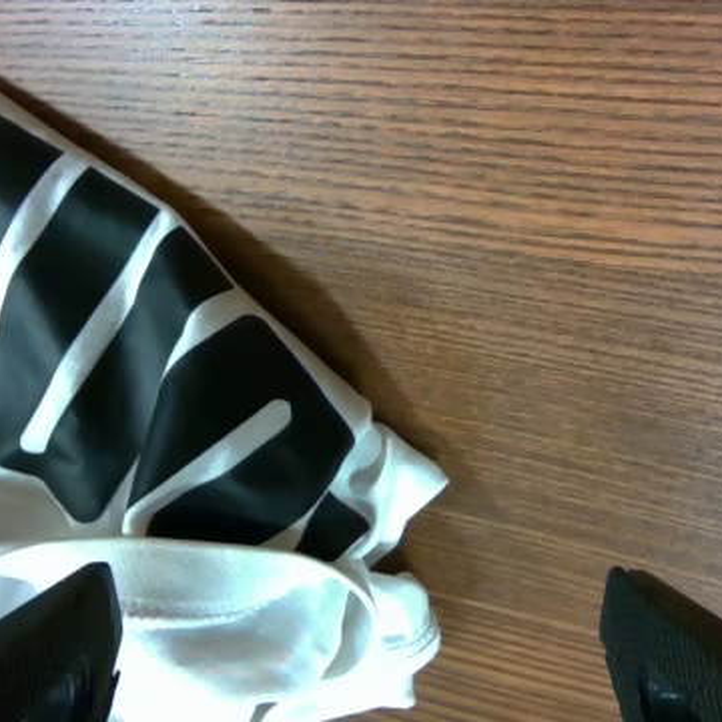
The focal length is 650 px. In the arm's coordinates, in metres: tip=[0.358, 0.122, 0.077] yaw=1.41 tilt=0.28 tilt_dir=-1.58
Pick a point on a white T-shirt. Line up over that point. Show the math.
White T-shirt: at (35, 408)
Going straight down, the gripper lands at: (468, 347)
Gap right in the picture ≈ -0.109 m
Gap up in the picture ≈ -0.016 m
Picture right, in the arm's axes = (cos(yaw), sin(yaw)) = (cos(1.41), sin(1.41)) = (0.160, 0.987)
Picture up, in the arm's axes = (-sin(yaw), cos(yaw)) = (-0.987, 0.160)
Move = gap right × picture right + gap up × picture up = -0.109 × (0.160, 0.987) + (-0.016) × (-0.987, 0.160) = (-0.002, -0.110) m
New position = tip + move = (0.358, 0.122) + (-0.002, -0.110) = (0.356, 0.012) m
Distance to move = √((-0.002)² + (-0.110)²) = 0.110 m
Lined up before the move (within 0.02 m)? 0.110 ≥ 0.02, so no
